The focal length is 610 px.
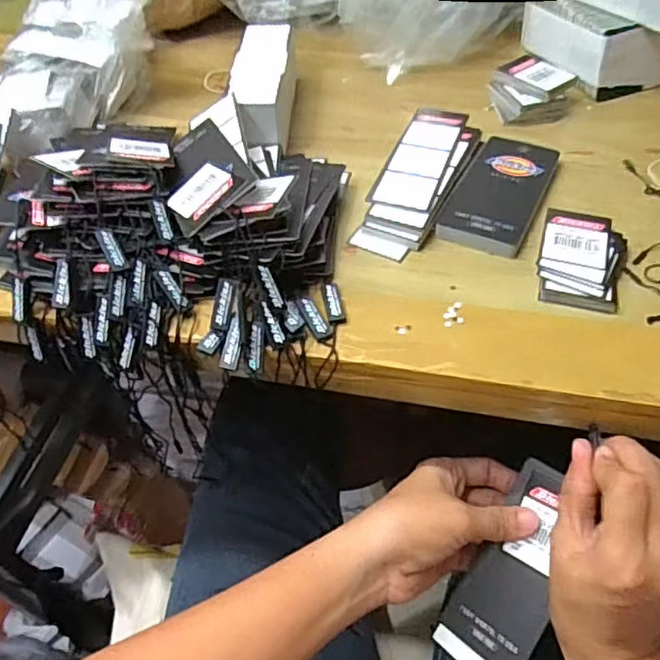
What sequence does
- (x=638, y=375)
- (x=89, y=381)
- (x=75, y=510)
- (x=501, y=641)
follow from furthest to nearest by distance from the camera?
(x=75, y=510), (x=89, y=381), (x=501, y=641), (x=638, y=375)

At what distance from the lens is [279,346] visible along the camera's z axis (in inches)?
12.63

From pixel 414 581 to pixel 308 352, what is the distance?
13.1cm

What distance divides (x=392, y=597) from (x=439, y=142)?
289 mm

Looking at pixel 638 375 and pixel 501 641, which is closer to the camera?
pixel 638 375

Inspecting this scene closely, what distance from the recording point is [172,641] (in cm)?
28.4

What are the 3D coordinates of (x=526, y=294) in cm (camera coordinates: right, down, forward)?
(11.0, -2.0, 34.0)

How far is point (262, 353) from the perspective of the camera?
1.050 ft

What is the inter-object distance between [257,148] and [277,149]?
0.75 inches

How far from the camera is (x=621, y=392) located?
0.976 ft

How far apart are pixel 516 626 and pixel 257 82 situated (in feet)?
1.236

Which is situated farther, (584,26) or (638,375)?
(584,26)

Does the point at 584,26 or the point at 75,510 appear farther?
the point at 75,510

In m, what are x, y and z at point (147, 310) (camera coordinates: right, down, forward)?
(-0.098, -0.011, 0.330)

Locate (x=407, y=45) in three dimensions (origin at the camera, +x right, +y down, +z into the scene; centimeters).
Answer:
(6.2, -22.9, 49.1)

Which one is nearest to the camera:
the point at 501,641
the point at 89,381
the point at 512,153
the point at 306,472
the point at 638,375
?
the point at 638,375

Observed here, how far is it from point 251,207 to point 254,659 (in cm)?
22.4

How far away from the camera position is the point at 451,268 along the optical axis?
356mm

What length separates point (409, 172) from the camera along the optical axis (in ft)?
1.296

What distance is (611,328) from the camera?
32.2 cm

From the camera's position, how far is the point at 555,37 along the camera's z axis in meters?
0.492

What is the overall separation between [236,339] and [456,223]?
0.153 m

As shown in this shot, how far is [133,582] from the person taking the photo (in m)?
0.502
